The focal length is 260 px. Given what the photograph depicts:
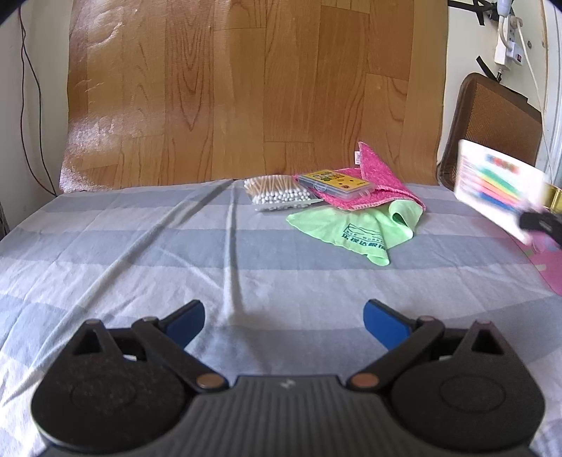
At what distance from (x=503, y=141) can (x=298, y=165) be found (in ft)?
1.66

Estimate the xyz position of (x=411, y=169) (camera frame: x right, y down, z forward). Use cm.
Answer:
(25.9, -14.9, 49.1)

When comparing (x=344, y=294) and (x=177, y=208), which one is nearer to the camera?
(x=344, y=294)

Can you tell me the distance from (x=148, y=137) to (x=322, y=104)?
31.5 centimetres

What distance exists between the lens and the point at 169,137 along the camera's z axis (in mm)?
401

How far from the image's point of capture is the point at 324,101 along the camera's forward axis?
16.28 inches

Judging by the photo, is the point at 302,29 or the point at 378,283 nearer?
the point at 378,283

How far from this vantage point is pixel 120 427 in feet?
0.12

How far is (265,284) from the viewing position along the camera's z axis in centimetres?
19.9

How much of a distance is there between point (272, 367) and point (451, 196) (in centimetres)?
43.9

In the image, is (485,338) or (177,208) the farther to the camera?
(177,208)

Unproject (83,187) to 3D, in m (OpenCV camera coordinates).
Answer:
(-0.389, -0.101, 0.382)

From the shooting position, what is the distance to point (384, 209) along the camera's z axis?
11.61 inches

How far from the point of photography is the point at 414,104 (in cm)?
42.1

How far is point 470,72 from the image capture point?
37.1cm

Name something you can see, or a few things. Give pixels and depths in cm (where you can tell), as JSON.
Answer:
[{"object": "green cloth", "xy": [355, 228], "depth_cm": 26.9}, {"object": "yellow-lidded case", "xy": [334, 180], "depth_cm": 31.7}, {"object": "pink cloth", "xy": [379, 179]}, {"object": "wood-pattern board", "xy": [246, 87], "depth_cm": 38.9}]

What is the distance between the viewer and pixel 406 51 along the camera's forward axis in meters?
0.36

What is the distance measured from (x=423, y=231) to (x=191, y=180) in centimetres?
35.7
